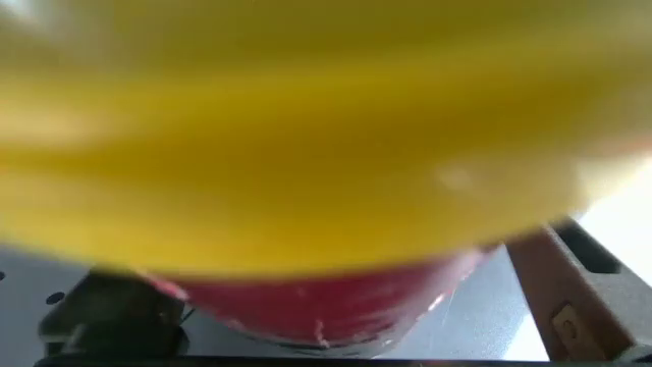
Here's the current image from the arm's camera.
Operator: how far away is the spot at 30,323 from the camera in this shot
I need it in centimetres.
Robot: 12.4 centimeters
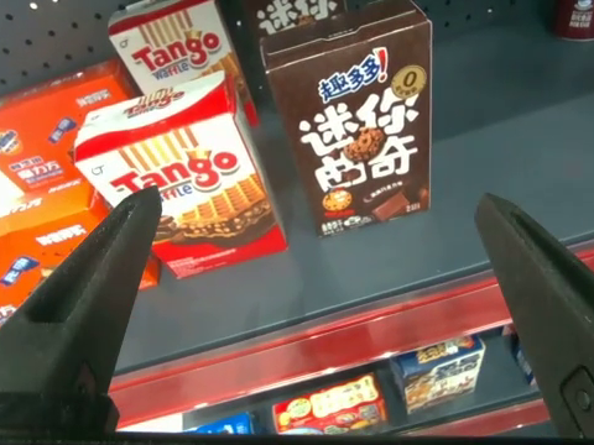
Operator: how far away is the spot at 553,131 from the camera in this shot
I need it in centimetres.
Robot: 35.2 centimeters
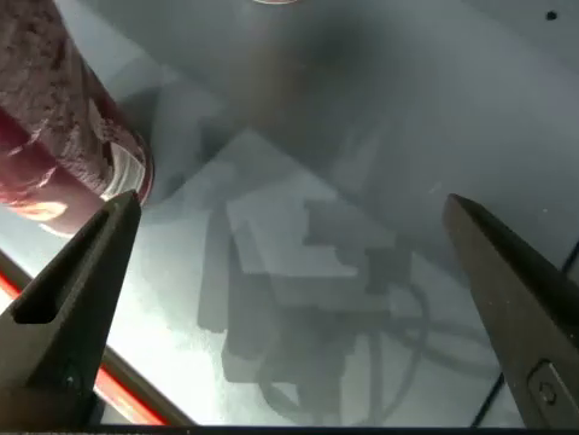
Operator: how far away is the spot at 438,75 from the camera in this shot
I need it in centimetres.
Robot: 25.8 centimeters
